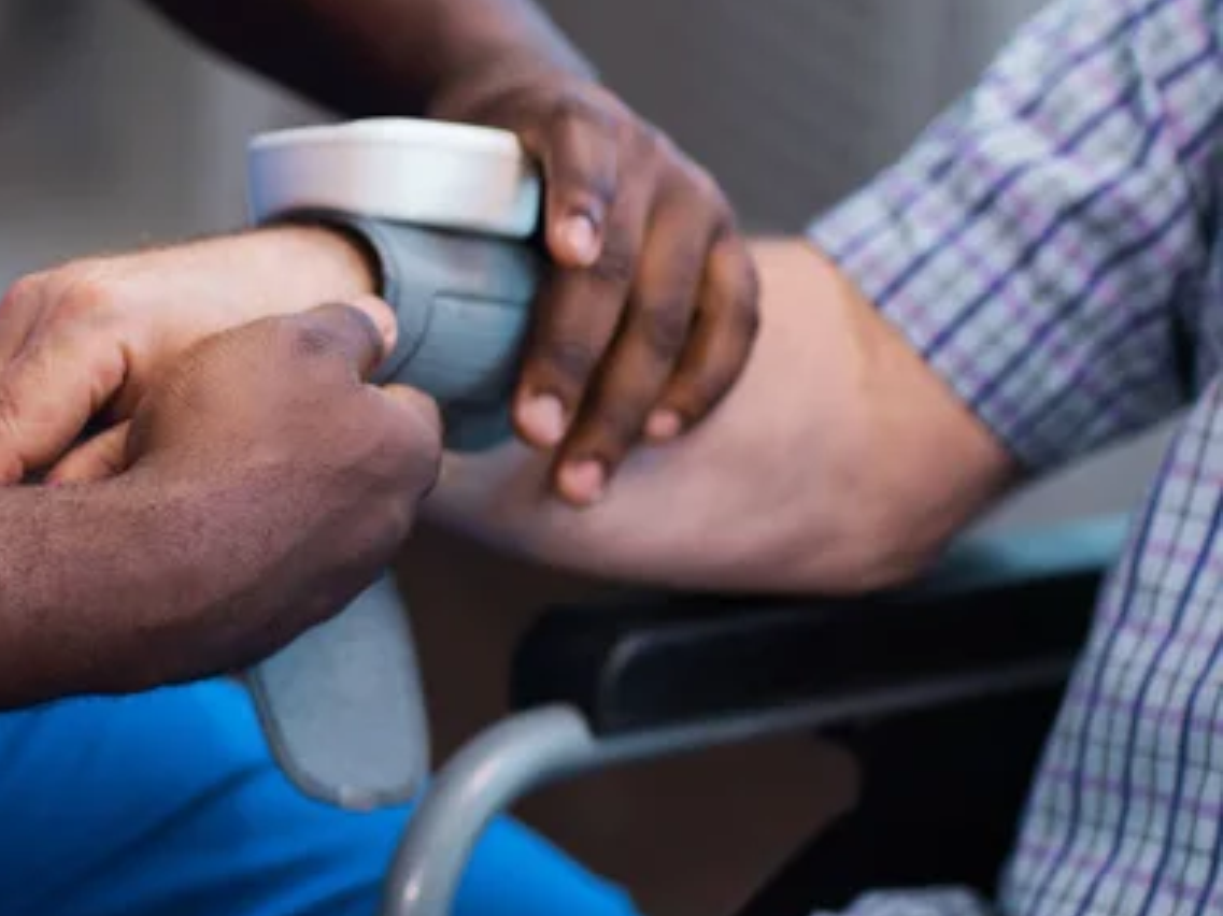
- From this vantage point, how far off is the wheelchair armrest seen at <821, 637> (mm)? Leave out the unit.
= 1301
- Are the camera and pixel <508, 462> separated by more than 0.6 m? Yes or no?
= yes
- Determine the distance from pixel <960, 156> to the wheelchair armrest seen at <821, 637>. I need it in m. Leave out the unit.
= 0.158
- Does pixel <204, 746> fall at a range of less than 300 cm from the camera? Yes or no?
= yes
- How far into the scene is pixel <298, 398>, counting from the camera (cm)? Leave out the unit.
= 113.3
